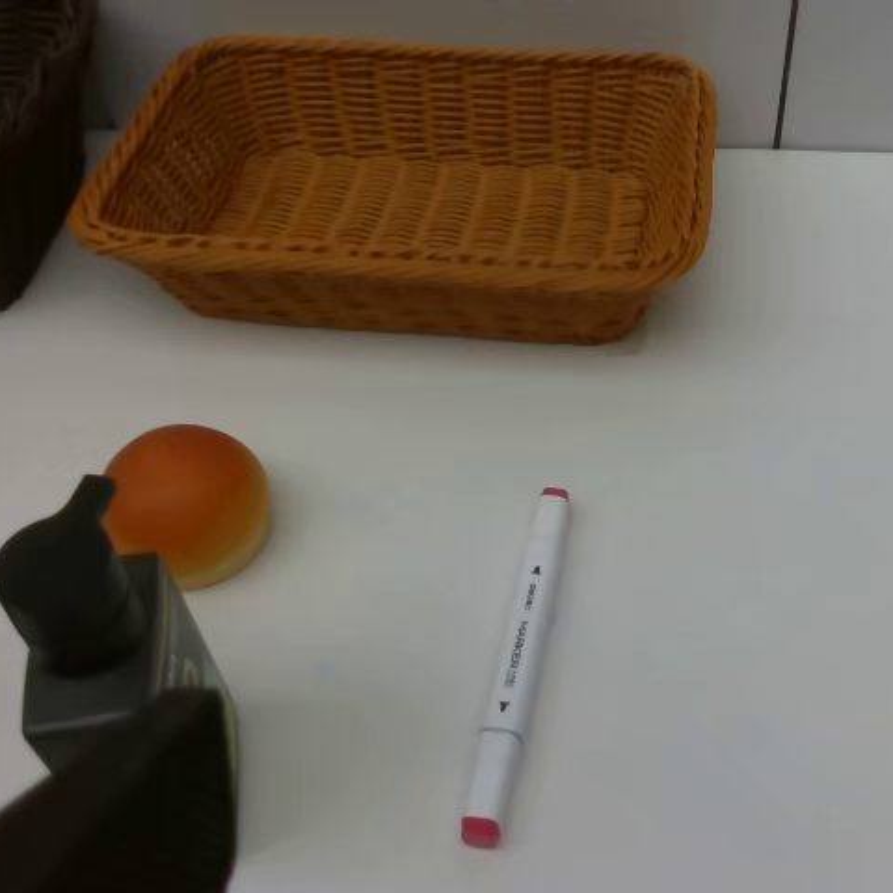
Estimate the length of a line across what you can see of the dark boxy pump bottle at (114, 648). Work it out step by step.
True size: about 5.4 cm
Edge pixels: (24, 691), (189, 613)
Size in pixels = sqrt((189 - 24)^2 + (691 - 613)^2) = 183 px
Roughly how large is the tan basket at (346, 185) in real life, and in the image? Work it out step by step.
True size: about 29.5 cm
Edge pixels: (93, 175), (709, 202)
Size in pixels = sqrt((709 - 93)^2 + (202 - 175)^2) = 617 px
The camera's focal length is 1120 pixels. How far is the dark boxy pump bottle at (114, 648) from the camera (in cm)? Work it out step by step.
Distance = focal length * true size / size in pixels = 1120 * 5.4 / 183 = 33.0 cm
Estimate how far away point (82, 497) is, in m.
0.321
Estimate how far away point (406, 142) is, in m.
0.657
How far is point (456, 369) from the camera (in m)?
0.548
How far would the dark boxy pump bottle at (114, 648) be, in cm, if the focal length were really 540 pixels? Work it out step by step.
Distance = focal length * true size / size in pixels = 540 * 5.4 / 183 = 15.9 cm
